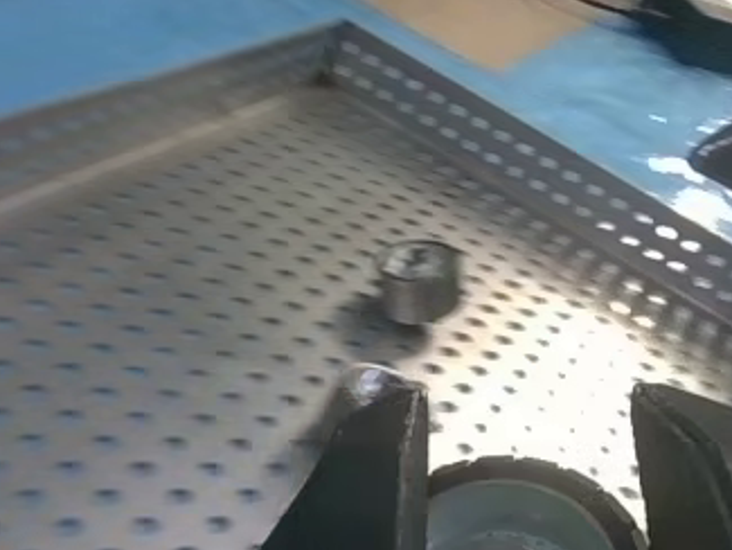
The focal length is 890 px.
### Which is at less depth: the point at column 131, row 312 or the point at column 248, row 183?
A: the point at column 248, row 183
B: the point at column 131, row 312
B

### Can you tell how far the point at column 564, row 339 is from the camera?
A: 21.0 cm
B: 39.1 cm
B

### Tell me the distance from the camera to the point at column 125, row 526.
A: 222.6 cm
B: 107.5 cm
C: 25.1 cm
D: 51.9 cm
C

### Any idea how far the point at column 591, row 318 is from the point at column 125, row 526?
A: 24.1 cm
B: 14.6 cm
A

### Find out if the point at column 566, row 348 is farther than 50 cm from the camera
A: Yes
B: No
B

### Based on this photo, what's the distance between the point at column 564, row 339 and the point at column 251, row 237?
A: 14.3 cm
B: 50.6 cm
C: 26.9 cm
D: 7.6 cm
A

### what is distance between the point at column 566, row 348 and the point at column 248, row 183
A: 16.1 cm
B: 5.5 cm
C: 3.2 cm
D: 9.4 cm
A

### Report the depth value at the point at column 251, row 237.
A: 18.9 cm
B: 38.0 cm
B

